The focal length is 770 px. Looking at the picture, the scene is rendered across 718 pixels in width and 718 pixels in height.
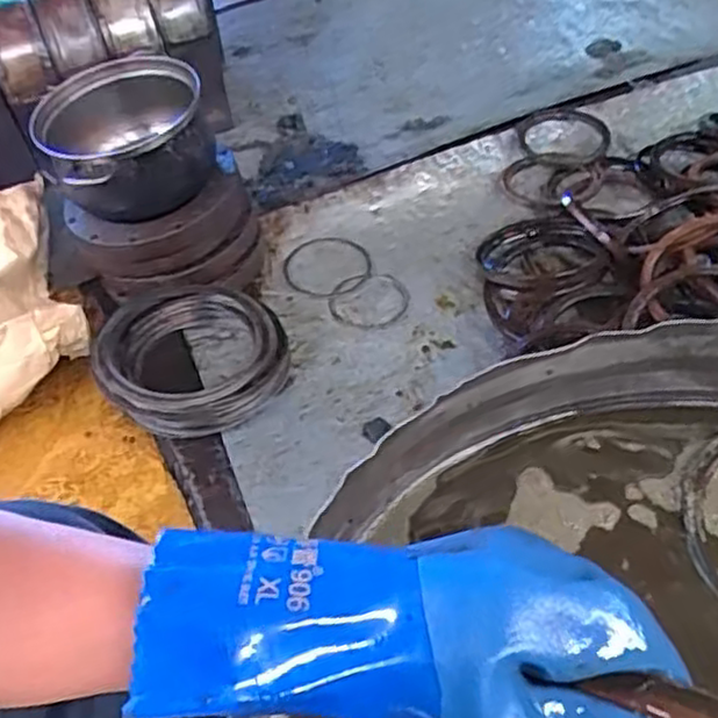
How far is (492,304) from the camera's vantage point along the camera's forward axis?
104.5 centimetres

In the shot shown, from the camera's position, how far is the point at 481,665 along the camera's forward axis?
278mm

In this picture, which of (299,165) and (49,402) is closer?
(49,402)

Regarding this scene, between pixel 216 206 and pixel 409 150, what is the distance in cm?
49.3

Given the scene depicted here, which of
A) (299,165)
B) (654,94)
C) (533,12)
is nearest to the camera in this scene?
(299,165)

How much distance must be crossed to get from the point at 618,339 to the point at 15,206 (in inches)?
33.10

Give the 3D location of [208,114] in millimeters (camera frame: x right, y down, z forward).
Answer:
(-263, -427, 1342)

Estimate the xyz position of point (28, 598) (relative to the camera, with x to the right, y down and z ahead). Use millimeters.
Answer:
(-132, 96, 307)

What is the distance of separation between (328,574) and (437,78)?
4.585ft

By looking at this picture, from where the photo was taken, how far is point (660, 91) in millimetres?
1368

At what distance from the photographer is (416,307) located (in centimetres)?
106.1

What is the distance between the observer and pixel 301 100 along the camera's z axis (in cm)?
144.6

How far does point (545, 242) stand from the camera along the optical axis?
1092 millimetres

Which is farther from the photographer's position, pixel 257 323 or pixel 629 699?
pixel 257 323

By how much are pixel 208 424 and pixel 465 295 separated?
409 mm

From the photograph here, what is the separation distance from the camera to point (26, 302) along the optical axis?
3.431 ft

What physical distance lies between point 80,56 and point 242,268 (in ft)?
1.676

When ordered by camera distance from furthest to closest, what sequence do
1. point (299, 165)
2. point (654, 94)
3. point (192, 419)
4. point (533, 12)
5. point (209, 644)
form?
point (533, 12) > point (654, 94) > point (299, 165) > point (192, 419) > point (209, 644)

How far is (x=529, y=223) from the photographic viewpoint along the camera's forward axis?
114.2cm

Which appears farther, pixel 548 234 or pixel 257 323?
pixel 548 234

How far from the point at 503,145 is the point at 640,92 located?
311 mm

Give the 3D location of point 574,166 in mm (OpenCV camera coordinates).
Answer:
(349, -311, 1243)

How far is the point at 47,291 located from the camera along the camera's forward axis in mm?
1145
